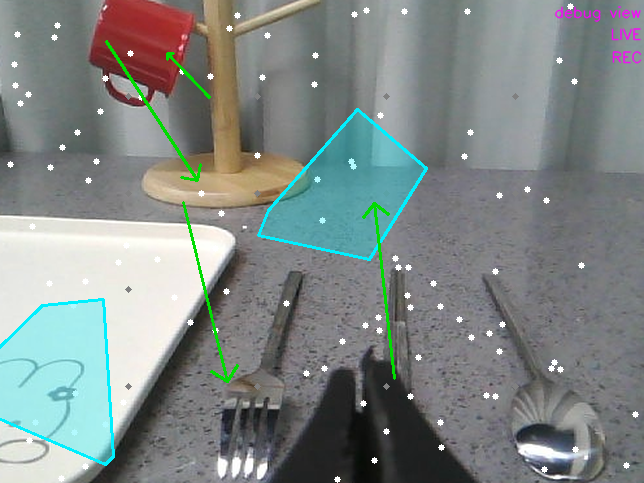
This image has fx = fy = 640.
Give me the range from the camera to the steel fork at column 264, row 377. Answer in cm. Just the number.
27.8
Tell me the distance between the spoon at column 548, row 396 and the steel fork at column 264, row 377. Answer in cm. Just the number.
12.9
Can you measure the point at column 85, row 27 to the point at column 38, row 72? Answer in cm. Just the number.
6.7
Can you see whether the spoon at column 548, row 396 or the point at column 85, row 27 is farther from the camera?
point at column 85, row 27
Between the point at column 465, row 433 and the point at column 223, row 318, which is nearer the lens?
point at column 465, row 433
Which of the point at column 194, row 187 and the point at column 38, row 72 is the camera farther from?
point at column 38, row 72
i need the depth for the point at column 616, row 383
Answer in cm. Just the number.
30.0
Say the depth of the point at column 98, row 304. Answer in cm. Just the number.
37.0
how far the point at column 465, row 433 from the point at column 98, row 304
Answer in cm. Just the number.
21.8
